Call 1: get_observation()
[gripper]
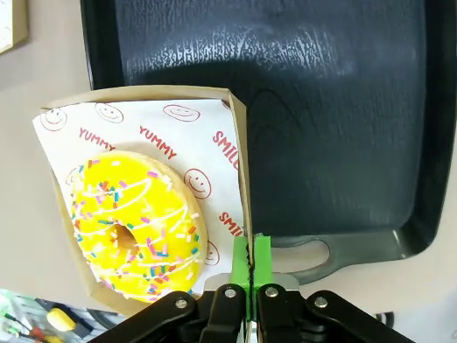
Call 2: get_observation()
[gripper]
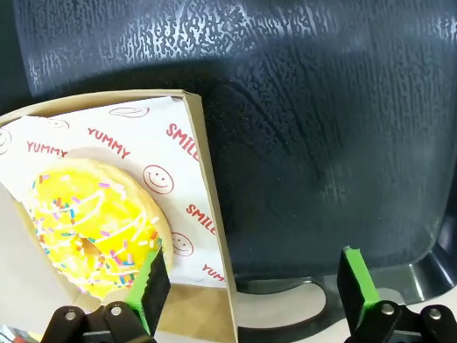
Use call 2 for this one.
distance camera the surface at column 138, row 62 Maybe 14.6 cm.
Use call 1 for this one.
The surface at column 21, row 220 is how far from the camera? It's roughly 33.8 cm from the lens.
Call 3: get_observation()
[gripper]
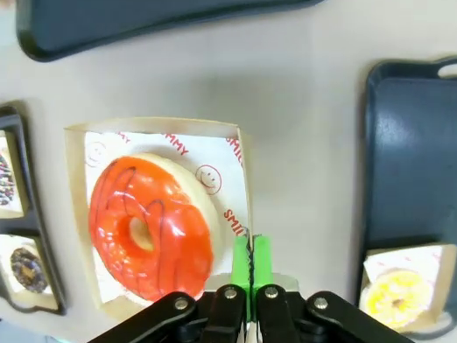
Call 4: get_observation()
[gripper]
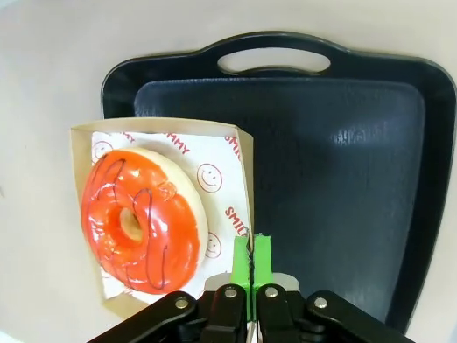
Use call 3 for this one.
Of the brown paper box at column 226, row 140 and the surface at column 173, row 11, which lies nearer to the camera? The closer one is the brown paper box at column 226, row 140.
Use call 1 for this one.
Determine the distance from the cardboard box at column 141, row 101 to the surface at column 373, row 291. Straight line: 31.3 cm.
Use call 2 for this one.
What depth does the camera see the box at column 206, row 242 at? The camera is 16.0 cm from the box at column 206, row 242.
